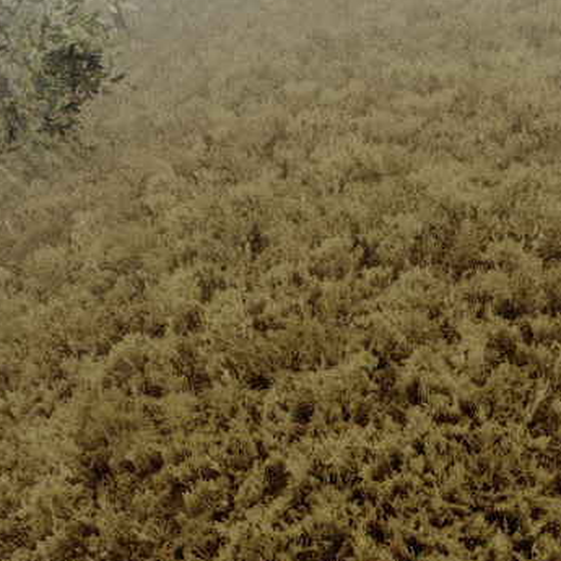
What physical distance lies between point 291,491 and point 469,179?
4628mm

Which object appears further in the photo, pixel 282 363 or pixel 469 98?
pixel 469 98

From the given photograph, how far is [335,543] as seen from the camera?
13.5ft

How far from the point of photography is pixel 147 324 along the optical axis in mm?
6160

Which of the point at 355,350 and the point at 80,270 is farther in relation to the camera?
the point at 80,270

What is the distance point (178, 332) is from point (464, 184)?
3.84 meters

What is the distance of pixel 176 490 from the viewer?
15.3 ft

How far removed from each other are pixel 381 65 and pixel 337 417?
790 cm

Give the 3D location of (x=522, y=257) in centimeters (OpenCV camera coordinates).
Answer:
(229, -22, 503)

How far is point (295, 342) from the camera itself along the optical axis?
5462mm

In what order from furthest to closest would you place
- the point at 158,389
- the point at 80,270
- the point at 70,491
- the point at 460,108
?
the point at 460,108 > the point at 80,270 > the point at 158,389 > the point at 70,491

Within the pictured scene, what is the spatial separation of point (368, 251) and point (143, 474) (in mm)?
3683

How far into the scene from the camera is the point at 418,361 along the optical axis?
4.92 metres

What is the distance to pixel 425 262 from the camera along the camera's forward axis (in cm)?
627

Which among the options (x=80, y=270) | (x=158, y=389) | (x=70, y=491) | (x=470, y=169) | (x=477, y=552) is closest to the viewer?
(x=477, y=552)

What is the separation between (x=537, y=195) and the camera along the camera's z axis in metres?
6.43

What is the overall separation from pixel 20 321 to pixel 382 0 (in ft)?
38.4

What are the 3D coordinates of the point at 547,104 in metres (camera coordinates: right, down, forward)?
(3.70, -2.45, 7.36)

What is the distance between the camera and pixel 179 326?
6.11 m

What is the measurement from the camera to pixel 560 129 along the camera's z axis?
23.1 ft

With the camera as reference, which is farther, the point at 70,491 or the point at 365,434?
the point at 70,491

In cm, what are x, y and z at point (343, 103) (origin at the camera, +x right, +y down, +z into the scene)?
(109, -310, 908)

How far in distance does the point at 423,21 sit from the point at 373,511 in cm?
1104
